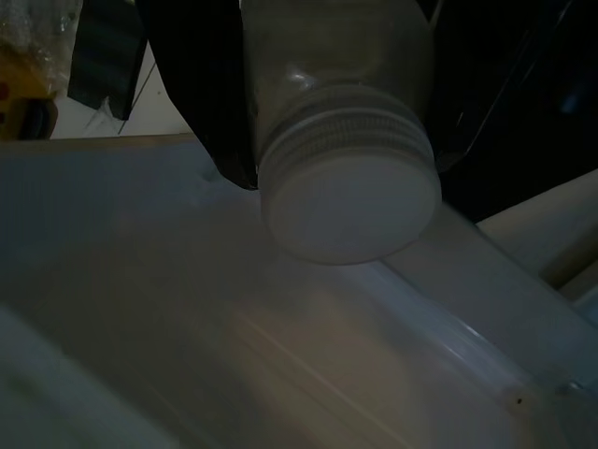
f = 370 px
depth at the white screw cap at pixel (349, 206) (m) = 0.065
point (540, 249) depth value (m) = 0.602
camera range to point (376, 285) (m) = 0.355
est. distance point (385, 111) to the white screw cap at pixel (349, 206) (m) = 0.017
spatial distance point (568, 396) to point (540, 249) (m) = 0.334
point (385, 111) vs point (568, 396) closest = point (385, 111)
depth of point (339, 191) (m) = 0.063
